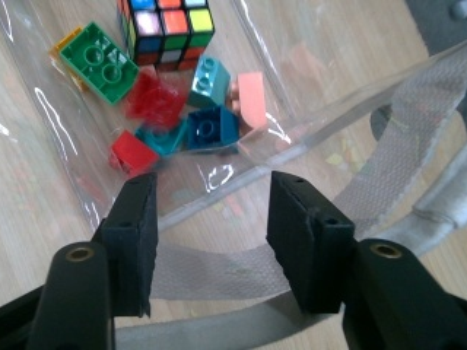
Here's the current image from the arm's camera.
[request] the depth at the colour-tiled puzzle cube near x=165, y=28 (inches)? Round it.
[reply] 8 inches
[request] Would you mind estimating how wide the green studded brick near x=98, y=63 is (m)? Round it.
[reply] 0.03 meters
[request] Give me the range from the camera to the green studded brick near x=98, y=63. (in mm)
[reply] 211 millimeters
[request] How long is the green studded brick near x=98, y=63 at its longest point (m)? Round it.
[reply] 0.05 meters
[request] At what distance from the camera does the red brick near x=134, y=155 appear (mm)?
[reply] 220 millimeters
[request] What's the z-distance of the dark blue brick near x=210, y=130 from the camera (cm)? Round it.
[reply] 25 centimeters
